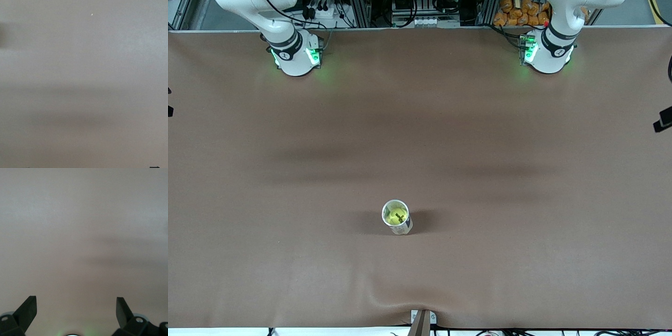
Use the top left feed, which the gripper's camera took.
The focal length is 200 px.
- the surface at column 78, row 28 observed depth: 611 mm
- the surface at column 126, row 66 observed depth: 596 mm
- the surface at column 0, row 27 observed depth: 658 mm
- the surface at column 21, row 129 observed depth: 683 mm
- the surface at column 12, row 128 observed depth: 689 mm
